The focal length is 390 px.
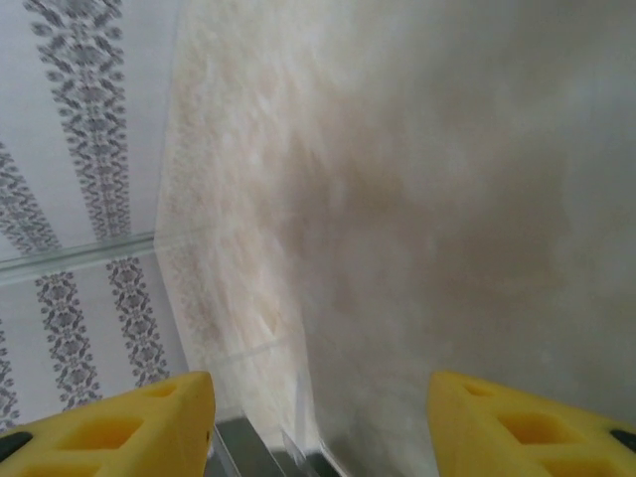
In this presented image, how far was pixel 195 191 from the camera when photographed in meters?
0.40

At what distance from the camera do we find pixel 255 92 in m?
0.22

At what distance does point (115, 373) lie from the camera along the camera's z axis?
80.7cm

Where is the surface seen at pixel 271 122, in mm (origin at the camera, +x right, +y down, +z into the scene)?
(-25, -64, 209)

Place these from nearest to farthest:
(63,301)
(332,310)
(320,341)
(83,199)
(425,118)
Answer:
(425,118)
(332,310)
(320,341)
(83,199)
(63,301)

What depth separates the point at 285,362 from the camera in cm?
27.6

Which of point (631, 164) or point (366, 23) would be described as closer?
point (631, 164)

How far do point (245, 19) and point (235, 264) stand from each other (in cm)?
18.9

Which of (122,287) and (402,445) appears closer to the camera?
(402,445)

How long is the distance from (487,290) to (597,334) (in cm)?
2.9

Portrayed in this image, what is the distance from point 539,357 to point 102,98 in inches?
19.02

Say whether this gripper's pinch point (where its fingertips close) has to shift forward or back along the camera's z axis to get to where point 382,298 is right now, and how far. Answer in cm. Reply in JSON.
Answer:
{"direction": "forward", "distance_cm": 6.5}

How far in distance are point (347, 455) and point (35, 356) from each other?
793mm

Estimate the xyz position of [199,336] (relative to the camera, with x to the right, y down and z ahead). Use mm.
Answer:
(-179, 141, 588)

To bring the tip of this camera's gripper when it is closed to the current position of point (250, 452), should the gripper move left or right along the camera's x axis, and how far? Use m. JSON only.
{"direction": "left", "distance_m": 0.031}

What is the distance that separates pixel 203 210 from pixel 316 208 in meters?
0.23

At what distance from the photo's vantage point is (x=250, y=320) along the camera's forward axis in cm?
32.7

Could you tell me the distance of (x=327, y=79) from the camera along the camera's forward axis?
156 mm

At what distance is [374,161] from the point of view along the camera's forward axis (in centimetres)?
14.3

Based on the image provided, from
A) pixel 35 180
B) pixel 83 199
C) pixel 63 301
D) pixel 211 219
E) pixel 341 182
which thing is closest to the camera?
pixel 341 182

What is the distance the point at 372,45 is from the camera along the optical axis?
130mm

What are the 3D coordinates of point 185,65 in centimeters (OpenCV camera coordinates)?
(-11.1, -14.9, 32.6)

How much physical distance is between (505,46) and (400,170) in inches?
1.91

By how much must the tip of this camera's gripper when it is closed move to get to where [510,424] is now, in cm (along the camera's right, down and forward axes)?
(3.4, -0.2, -2.3)

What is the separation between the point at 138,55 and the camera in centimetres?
38.8

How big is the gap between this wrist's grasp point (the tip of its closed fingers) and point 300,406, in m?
0.19

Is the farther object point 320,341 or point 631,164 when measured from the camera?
point 320,341
